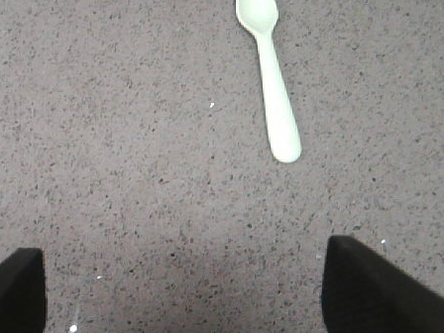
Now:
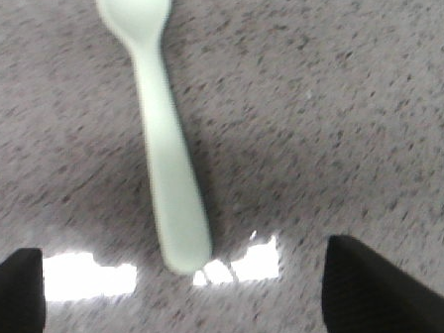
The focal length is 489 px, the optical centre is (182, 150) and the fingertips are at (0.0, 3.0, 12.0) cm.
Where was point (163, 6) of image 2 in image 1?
[274, 18]
